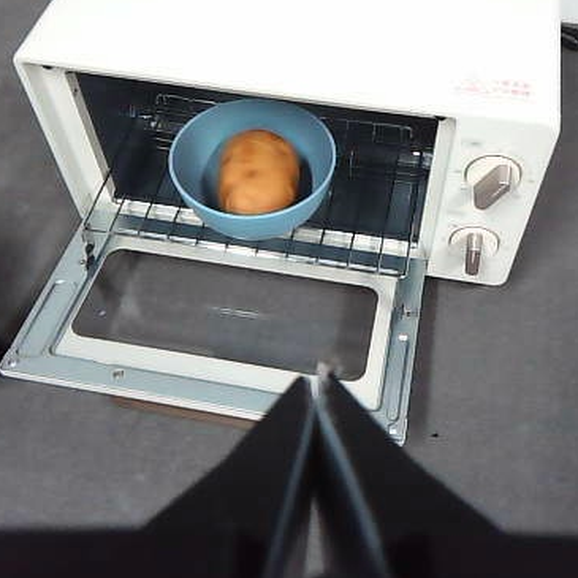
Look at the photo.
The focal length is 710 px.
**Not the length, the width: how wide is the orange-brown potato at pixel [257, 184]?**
5.5 cm

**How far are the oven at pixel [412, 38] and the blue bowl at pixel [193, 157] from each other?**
17.8 cm

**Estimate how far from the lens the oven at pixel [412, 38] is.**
48.5 cm

